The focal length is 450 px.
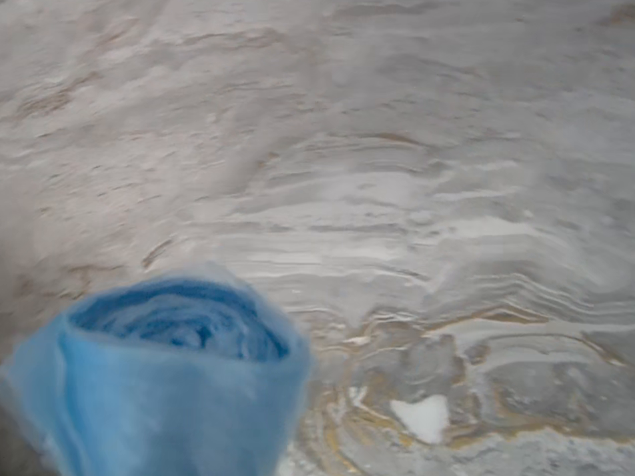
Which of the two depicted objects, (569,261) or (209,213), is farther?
(209,213)

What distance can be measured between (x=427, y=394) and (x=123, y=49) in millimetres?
234

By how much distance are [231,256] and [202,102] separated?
3.20 inches

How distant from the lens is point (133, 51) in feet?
0.81

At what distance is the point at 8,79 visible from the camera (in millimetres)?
264

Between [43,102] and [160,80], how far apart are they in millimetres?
91

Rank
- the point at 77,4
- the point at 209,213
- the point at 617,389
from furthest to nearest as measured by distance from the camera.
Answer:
the point at 77,4 > the point at 209,213 > the point at 617,389

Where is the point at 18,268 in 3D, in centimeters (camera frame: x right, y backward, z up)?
(-19.6, -25.7, -2.0)

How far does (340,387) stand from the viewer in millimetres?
221

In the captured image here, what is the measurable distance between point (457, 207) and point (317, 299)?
7.1cm

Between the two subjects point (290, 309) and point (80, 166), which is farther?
point (80, 166)

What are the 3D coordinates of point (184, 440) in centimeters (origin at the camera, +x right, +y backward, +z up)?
(-2.2, -7.3, -3.1)

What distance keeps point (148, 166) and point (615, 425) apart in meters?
0.23

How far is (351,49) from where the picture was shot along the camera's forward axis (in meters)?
0.23

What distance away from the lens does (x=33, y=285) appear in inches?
10.01

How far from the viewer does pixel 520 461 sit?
0.689 feet

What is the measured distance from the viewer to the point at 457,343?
8.45 inches

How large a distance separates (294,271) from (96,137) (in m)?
0.14

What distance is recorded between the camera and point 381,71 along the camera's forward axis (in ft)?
0.73

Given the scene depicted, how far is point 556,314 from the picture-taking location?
0.687 ft

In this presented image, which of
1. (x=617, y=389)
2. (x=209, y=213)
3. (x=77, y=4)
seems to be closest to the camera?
(x=617, y=389)

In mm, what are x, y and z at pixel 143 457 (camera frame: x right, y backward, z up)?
(-28, -70, -33)

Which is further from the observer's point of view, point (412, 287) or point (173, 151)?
point (173, 151)
